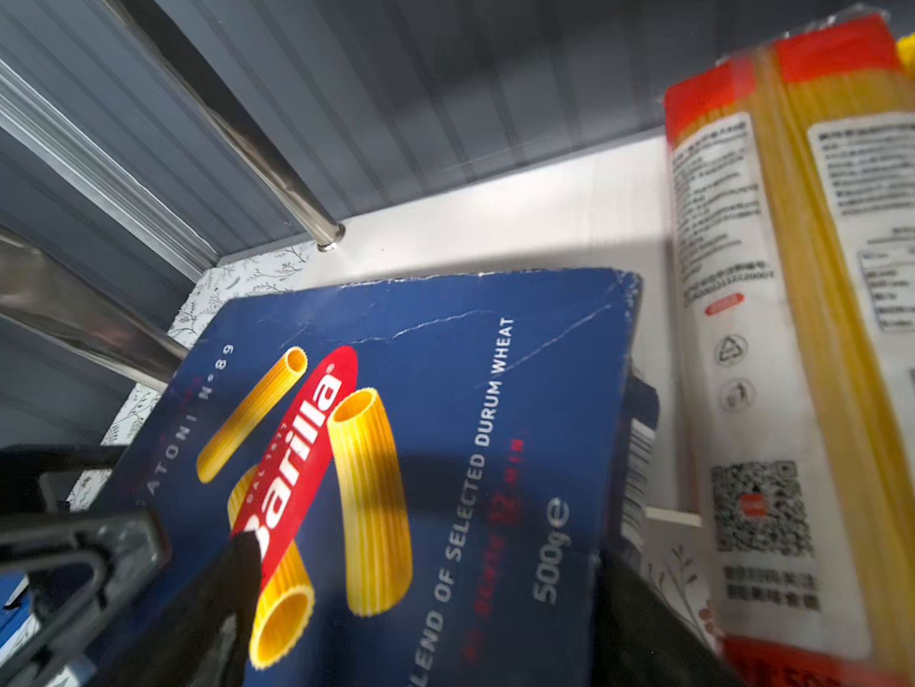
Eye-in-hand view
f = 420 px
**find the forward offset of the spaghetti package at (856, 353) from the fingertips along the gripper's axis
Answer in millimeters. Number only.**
39

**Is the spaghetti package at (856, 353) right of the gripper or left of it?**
right

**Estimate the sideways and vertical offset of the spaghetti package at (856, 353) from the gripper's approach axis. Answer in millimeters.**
right 128 and up 26

